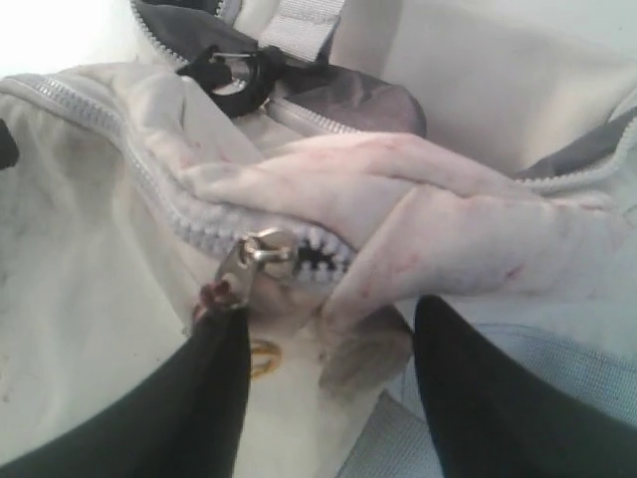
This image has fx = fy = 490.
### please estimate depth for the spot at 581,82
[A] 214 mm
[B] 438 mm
A

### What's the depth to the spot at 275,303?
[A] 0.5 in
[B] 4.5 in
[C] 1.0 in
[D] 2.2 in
B

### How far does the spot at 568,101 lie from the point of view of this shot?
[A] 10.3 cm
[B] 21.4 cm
B

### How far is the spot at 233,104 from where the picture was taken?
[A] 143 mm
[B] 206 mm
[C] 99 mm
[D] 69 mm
B

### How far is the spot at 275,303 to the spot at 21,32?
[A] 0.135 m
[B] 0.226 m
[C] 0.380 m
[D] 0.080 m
C

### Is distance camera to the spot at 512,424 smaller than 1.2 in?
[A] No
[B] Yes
A

